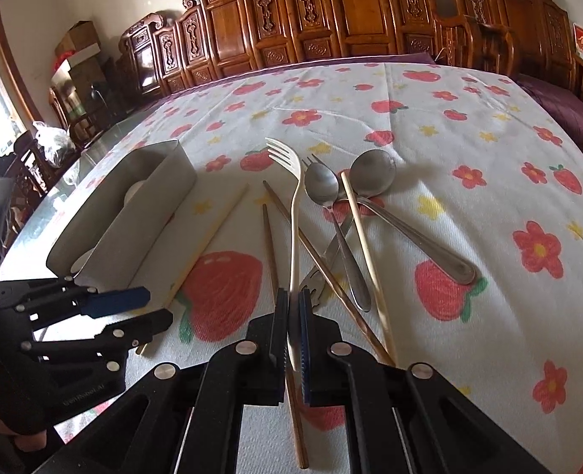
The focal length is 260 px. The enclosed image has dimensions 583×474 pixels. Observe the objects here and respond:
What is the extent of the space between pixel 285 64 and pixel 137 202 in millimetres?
1213

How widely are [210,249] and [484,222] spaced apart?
23.5 centimetres

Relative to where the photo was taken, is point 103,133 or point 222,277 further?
point 103,133

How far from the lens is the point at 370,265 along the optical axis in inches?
6.56

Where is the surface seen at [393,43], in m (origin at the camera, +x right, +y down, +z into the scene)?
(0.457, -0.864, 0.854)

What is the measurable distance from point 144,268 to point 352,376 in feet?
0.747

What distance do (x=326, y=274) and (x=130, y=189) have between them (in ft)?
0.920

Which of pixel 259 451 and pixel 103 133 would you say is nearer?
pixel 259 451

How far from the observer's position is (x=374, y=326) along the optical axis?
0.477ft

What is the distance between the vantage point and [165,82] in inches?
52.74

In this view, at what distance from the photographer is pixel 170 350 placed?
16.4 cm

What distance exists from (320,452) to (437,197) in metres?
0.207

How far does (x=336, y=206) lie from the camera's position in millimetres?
217

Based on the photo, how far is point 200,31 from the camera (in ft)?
3.514

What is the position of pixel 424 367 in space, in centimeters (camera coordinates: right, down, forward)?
(4.1, 4.1, 6.6)

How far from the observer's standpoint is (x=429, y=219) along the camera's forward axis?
7.27 inches

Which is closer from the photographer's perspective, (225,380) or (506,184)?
(225,380)

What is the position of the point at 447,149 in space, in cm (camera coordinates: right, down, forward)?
(16.8, -9.4, 23.3)

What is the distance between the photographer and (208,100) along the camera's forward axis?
55.3cm

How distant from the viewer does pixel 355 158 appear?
254 mm

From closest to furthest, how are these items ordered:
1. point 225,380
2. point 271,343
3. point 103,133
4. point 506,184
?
point 225,380 < point 271,343 < point 506,184 < point 103,133

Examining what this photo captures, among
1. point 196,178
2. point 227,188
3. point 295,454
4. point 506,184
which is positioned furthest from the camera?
point 196,178

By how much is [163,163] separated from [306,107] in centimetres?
23.8
